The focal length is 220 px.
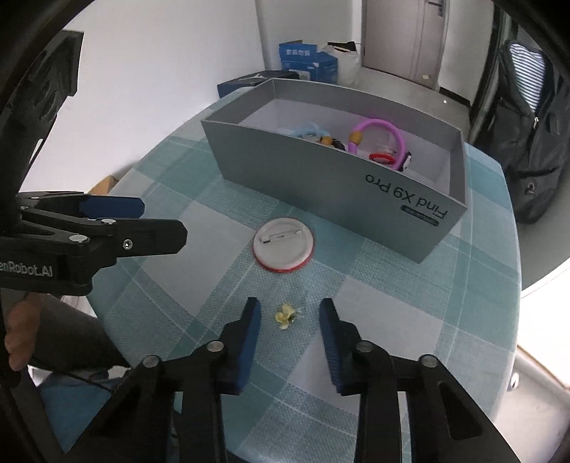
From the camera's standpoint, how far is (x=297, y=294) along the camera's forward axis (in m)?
0.132

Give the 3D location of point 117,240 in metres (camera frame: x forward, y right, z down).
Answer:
(0.072, -0.074, -0.003)

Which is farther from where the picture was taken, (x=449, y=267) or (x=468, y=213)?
(x=468, y=213)

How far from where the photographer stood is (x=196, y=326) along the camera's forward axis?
125 millimetres

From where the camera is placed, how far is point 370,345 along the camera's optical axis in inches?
3.02

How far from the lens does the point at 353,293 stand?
12.9 cm

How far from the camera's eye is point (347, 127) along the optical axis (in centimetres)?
17.9

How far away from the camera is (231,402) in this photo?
100 mm

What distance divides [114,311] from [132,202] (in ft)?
0.296

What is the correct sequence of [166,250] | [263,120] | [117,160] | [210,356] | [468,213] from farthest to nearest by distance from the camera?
[117,160] > [263,120] > [468,213] > [166,250] > [210,356]

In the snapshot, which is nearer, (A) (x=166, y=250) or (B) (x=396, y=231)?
(A) (x=166, y=250)

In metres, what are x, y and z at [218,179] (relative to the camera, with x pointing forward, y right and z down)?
(0.188, -0.067, -0.062)

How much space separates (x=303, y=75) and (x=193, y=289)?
54.20 inches

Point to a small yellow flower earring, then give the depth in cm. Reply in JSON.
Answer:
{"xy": [285, 313], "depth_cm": 12.1}

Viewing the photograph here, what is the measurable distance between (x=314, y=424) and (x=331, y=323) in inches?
2.47

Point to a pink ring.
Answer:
(379,133)

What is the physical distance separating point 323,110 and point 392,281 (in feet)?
0.531

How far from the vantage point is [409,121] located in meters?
0.140

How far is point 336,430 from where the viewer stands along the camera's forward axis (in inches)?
3.47

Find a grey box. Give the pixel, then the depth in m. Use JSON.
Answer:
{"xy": [356, 185], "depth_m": 0.114}
